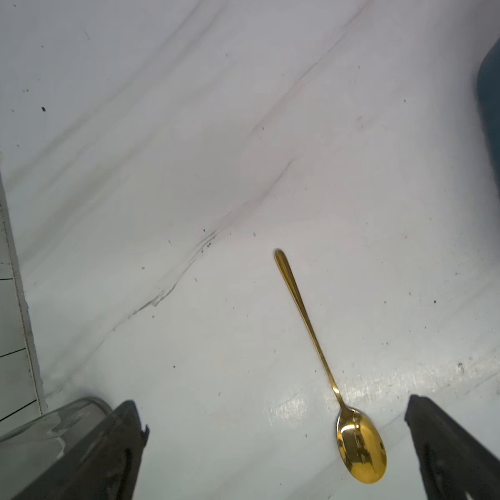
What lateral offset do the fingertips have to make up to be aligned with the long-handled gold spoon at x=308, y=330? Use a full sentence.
Centering the tool tip on the long-handled gold spoon at x=308, y=330 calls for a sideways translation of 41 millimetres to the right.

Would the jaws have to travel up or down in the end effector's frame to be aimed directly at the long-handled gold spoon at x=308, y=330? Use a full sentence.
For pointing at the long-handled gold spoon at x=308, y=330, the required vertical shift in the gripper's own frame is down.

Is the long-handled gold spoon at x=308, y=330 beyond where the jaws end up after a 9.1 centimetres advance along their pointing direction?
Yes.

